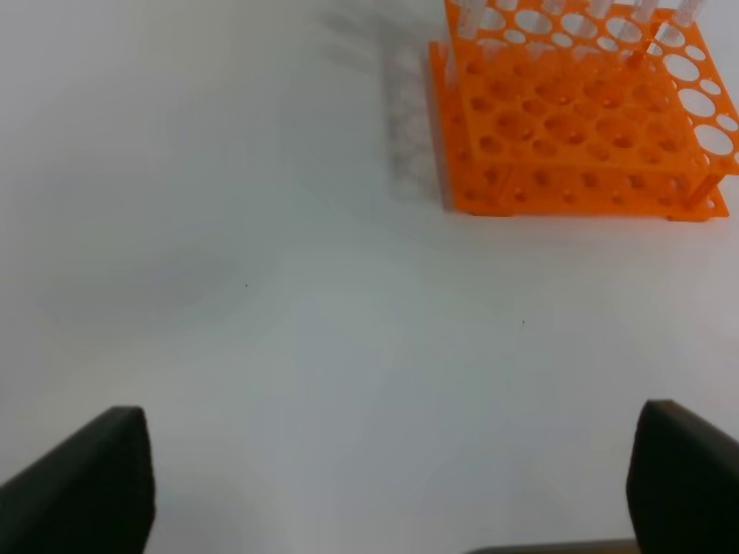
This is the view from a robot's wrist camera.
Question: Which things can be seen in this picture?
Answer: An orange rack with round holes, some clear tubes at its top, a pale tabletop and two black gripper fingers are in view.

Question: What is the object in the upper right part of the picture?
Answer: It is an orange plastic rack with round holes, like a test tube rack.

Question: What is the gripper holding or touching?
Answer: The gripper isn't holding anything; the space between its fingers is empty.

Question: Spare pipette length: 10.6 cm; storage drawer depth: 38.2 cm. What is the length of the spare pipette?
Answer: The spare pipette is 10.6 cm long.

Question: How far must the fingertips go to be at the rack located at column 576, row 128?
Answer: 40.3 centimeters

